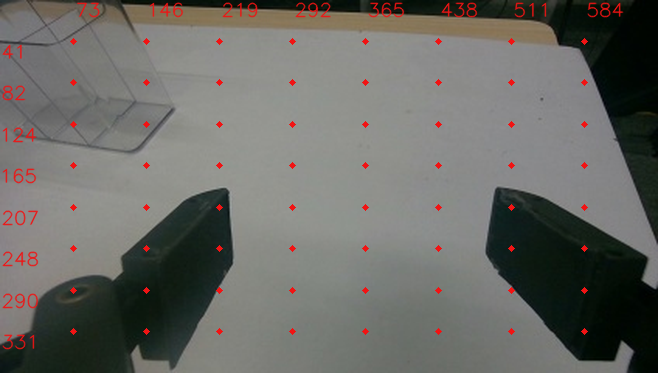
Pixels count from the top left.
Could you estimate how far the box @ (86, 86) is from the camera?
It's about 0.215m away.

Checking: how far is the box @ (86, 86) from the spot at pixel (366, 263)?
0.208m or so.

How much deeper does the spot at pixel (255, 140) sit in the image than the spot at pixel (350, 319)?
That's about 0.089m.

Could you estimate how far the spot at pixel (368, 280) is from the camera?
0.174m, roughly.

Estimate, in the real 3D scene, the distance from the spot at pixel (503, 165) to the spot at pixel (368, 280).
approx 0.119m

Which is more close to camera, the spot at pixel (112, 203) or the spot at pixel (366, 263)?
The spot at pixel (366, 263) sits closer.

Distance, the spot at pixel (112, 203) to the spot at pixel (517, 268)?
My estimate is 0.236m.

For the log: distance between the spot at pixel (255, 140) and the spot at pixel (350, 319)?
Around 0.147m, point to point.

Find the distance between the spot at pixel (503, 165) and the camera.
0.217m, roughly.

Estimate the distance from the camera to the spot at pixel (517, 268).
That's 0.088m.

